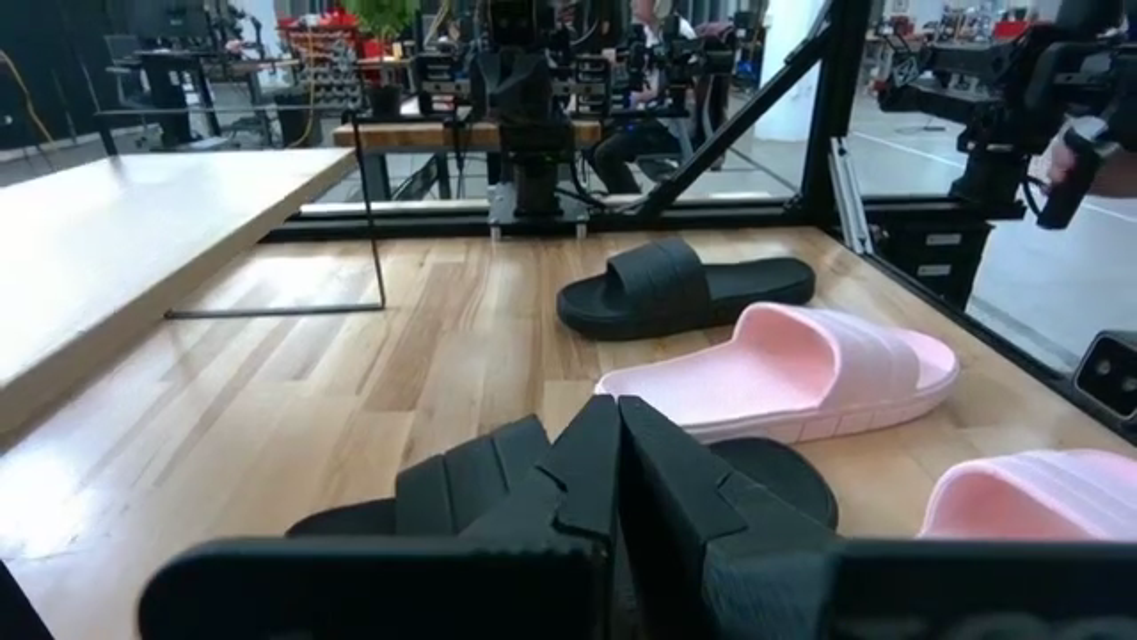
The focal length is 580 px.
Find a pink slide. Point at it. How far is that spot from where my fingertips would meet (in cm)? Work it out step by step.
Where the fingertips would meet: at (625, 425), depth ≈ 11.0 cm
Pink slide: at (814, 376), depth ≈ 37.4 cm
Ahead = object depth - fingertip depth = 37.4 - 11.0 = 26.4 cm
Right of the fingertips ≈ 14.8 cm
Down from the fingertips ≈ 1.4 cm
Straight-line distance = √(ahead² + right² + down²) = √(26.4² + 14.8² + 1.4²) = 30.3 cm
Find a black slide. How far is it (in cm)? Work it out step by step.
Pixel: (661, 294)
Opposite edges: (676, 239), (693, 330)
Apparent size = √((693 - 676)² + (330 - 239)²) = 93 px
Real size ≈ 8.1 cm
Distance from the camera = focal length · real size / apparent size = 580 · 8.1 / 93 = 50.5 cm
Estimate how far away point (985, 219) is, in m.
0.771
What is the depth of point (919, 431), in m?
0.378
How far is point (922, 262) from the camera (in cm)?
78.9
